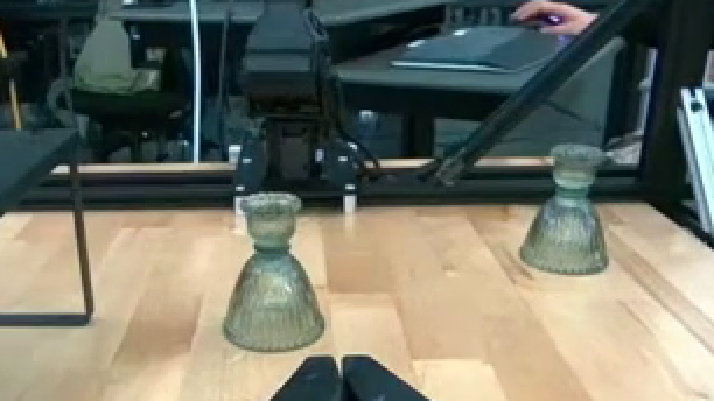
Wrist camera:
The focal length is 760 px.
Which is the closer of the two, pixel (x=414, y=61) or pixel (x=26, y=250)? Pixel (x=26, y=250)
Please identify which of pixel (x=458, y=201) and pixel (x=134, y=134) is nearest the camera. Pixel (x=458, y=201)
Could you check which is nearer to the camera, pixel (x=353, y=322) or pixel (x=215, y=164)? Pixel (x=353, y=322)
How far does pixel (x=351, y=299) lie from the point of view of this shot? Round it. 57 centimetres
